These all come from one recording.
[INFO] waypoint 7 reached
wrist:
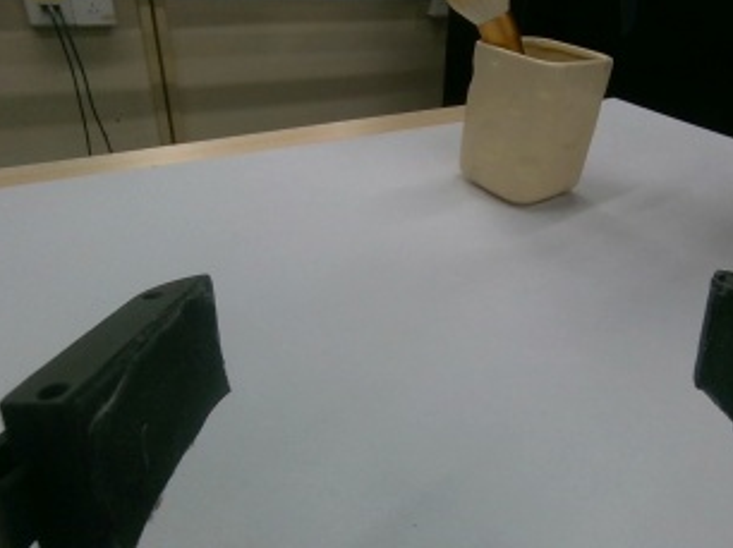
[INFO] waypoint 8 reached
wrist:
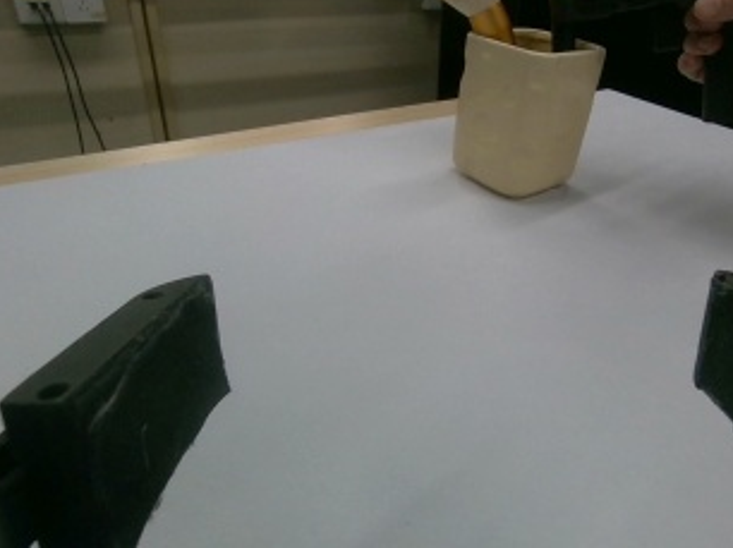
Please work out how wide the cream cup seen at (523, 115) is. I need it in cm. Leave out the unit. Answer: 10.0
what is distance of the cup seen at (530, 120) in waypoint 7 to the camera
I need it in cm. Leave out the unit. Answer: 36.2
